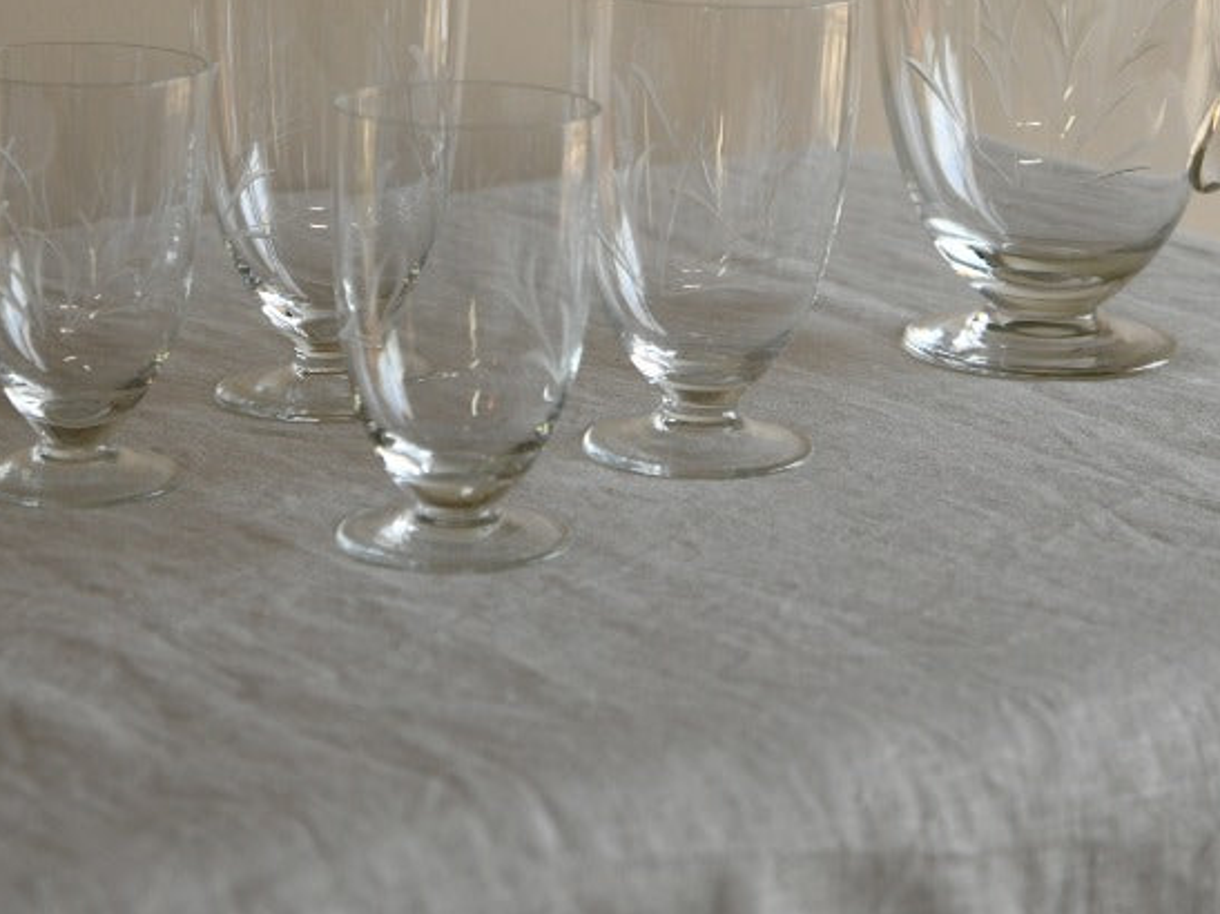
is the glass foot at column 1038, row 348 closer than 80cm to the camera
Write 1 for yes and 0 for no. 0
Let me check the distance from the glass foot at column 1038, row 348 to the clear glass tumbler at column 710, row 188. A rough figure will do. Roughly 17cm in a straight line.
camera-to-surface at column 1167, row 137 minus camera-to-surface at column 469, row 241? A rough figure will do. Approximately 19cm.
Distance of the clear glass tumbler at column 710, row 188 from the lens? A rough figure will do. Looks like 105cm.
